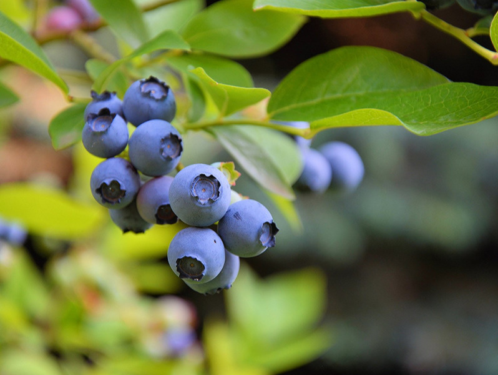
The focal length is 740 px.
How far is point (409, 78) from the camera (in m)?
0.186
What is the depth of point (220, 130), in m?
0.206
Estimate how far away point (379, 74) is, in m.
0.187
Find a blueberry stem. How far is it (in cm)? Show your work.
Location: (251, 122)
Edges: (182, 124), (314, 132)
Size in pixels = sqrt((314 - 182)^2 + (132 - 124)^2) = 132 px
True size ≈ 3.6 cm
Distance from the camera = focal length * true size / size in pixels = 740 * 3.6 / 132 = 20.2 cm
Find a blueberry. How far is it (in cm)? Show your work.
Location: (200, 195)
Edges: (194, 225), (205, 164)
Size in pixels = sqrt((205 - 194)^2 + (225 - 164)^2) = 62 px
True size ≈ 1.4 cm
Distance from the camera = focal length * true size / size in pixels = 740 * 1.4 / 62 = 16.7 cm
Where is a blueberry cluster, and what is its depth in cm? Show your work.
Location: (170, 194)
Edges: (93, 93), (237, 273)
Size in pixels = sqrt((237 - 93)^2 + (273 - 93)^2) = 231 px
True size ≈ 5.4 cm
Distance from the camera = focal length * true size / size in pixels = 740 * 5.4 / 231 = 17.3 cm
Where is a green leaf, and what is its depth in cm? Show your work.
Location: (143, 49)
Edges: (92, 86), (178, 35)
Size in pixels = sqrt((178 - 92)^2 + (86 - 35)^2) = 100 px
True size ≈ 2.5 cm
Distance from the camera = focal length * true size / size in pixels = 740 * 2.5 / 100 = 18.5 cm
